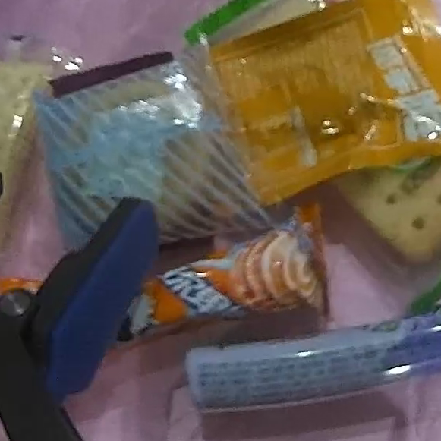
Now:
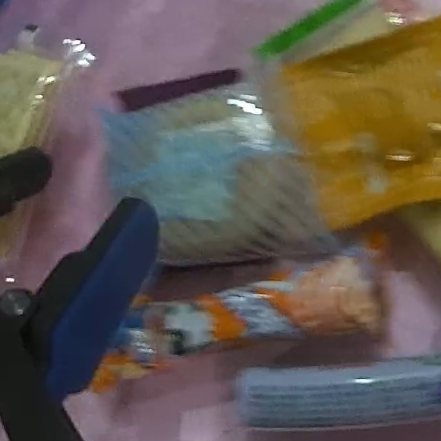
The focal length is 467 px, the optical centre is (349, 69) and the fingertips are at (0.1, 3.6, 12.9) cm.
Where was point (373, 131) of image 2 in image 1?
[302, 106]
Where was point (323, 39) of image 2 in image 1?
[251, 20]
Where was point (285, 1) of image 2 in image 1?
out of view
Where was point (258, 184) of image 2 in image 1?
[190, 161]
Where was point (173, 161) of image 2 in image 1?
[107, 141]
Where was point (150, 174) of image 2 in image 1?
[86, 155]
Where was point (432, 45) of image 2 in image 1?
[358, 20]
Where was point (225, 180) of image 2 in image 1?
[158, 159]
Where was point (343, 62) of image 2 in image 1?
[272, 41]
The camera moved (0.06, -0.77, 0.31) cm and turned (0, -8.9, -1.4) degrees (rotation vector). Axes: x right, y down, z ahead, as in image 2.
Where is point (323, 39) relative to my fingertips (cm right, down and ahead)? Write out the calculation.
In image 1: (251, 20)
Lens distortion: too large to triangulate
Depth: about 16.7 cm
Right of the camera = (x - centre x) * depth / focal length = (323 - 349) * 16.7 / 467 = -0.9 cm
Down from the camera = (y - centre y) * depth / focal length = (39 - 69) * 16.7 / 467 = -1.1 cm
Offset = (right, down, depth) - fingertips = (-0.9, -1.1, 16.7) - (0.1, 3.6, 12.9) = (-1.0, -4.7, 3.8) cm
Would the fingertips close on that exact spot? no
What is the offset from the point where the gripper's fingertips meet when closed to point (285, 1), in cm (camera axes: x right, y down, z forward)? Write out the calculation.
In image 1: out of view, so can't triangulate
Depth: about 19.3 cm
Right of the camera = (x - centre x) * depth / focal length = (285 - 349) * 19.3 / 467 = -2.6 cm
Down from the camera = (y - centre y) * depth / focal length = (1 - 69) * 19.3 / 467 = -2.8 cm
Offset = (right, down, depth) - fingertips = (-2.6, -2.8, 19.3) - (0.1, 3.6, 12.9) = (-2.7, -6.4, 6.4) cm
Would the fingertips close on that exact spot? no
